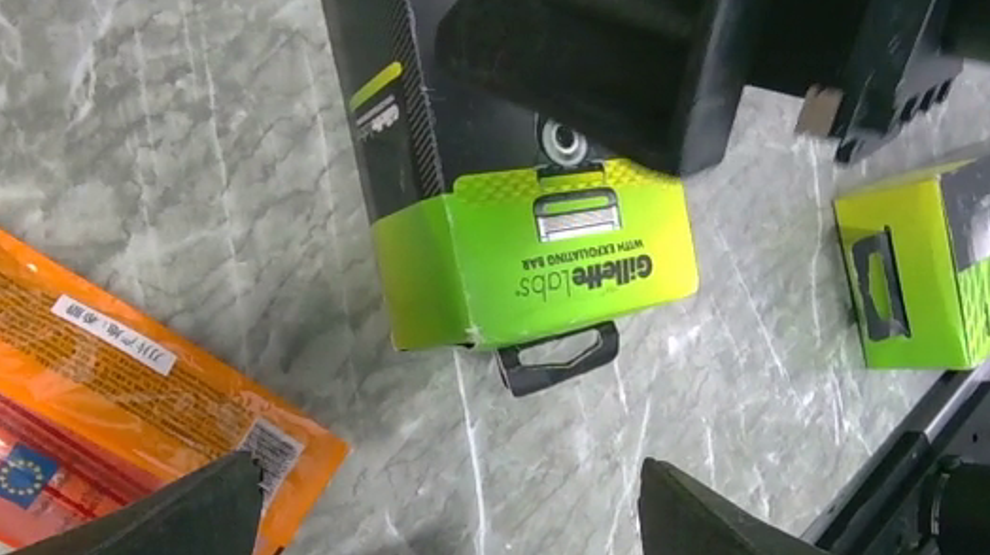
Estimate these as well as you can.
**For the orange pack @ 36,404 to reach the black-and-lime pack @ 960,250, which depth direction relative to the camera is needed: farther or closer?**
farther

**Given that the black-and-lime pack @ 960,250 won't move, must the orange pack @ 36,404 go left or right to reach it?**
right

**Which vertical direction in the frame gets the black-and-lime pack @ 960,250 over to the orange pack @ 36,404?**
down

